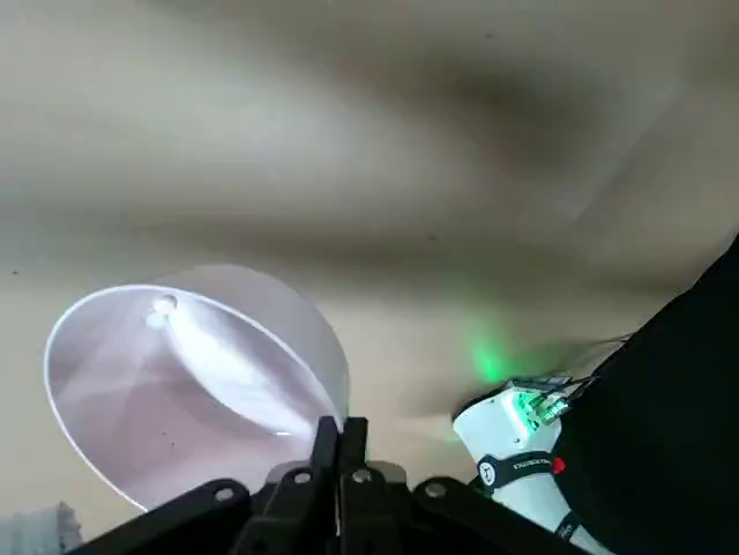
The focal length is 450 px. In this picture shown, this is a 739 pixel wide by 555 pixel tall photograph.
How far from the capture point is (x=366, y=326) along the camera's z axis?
581mm

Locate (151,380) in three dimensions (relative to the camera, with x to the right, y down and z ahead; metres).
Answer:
(-0.091, 0.042, 0.184)

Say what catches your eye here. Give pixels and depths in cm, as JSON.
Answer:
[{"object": "pink bowl", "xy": [189, 382], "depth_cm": 19.5}]

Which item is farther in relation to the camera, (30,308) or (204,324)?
(30,308)

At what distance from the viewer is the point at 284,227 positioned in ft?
1.422

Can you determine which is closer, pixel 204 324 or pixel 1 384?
pixel 204 324

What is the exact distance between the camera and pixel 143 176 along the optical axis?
0.361m

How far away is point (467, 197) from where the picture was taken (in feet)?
1.528

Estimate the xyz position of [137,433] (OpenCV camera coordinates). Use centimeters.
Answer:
(-9.3, 6.1, 17.8)

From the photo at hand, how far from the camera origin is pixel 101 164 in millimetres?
345

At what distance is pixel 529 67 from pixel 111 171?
354 mm

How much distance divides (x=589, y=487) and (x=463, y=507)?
83.5 cm

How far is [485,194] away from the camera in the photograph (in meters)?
0.469

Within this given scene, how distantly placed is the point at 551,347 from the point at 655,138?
0.387 meters

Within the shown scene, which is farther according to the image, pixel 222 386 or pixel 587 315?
pixel 587 315

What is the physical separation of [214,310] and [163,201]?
0.814 ft

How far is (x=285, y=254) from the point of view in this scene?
0.460 metres

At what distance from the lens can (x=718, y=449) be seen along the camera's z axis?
25.14 inches
